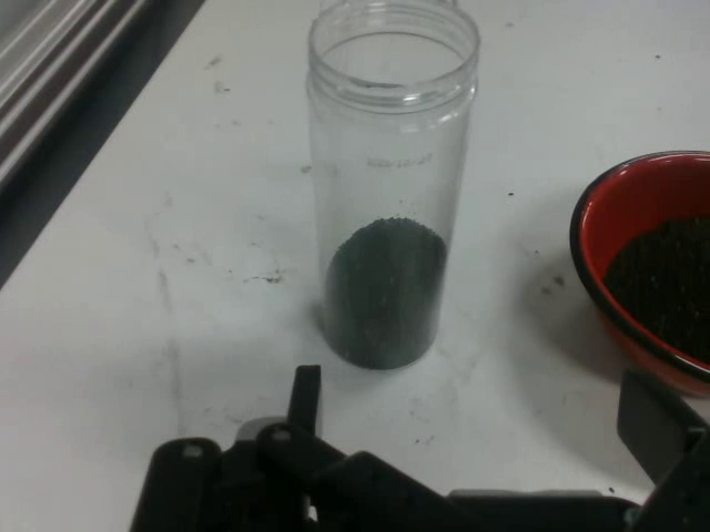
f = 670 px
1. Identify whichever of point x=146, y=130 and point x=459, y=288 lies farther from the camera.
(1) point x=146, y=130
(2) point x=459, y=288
1
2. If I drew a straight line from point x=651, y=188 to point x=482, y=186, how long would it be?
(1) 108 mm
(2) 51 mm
1
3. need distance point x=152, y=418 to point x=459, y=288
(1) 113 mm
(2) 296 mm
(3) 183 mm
3
